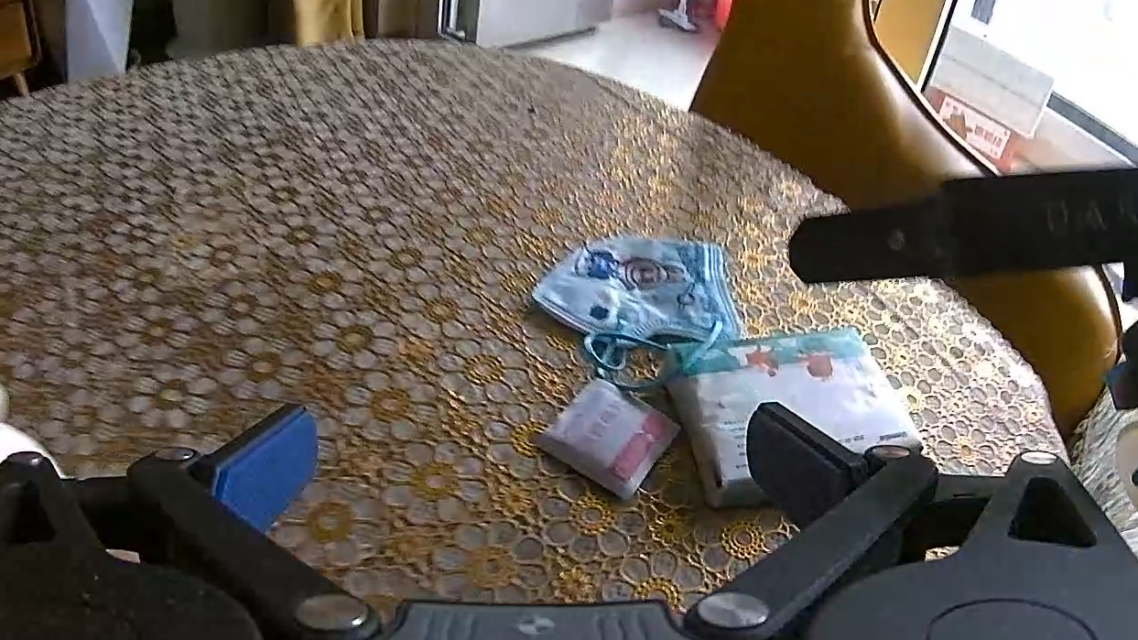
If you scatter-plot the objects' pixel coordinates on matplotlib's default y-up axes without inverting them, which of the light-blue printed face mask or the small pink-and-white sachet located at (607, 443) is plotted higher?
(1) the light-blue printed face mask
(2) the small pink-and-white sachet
2
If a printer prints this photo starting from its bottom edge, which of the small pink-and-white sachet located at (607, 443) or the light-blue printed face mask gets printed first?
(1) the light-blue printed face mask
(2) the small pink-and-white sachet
2
